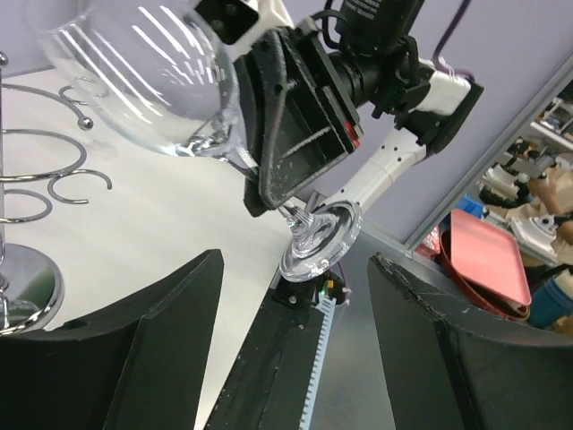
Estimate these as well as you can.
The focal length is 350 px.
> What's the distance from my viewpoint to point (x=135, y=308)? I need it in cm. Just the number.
8.5
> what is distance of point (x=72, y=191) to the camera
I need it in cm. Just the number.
59.7
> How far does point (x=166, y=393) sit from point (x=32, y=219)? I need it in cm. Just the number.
55.7
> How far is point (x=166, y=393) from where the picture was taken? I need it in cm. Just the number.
8.9
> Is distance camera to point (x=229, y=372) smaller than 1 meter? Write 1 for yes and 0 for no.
1
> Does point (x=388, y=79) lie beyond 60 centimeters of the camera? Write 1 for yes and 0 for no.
0
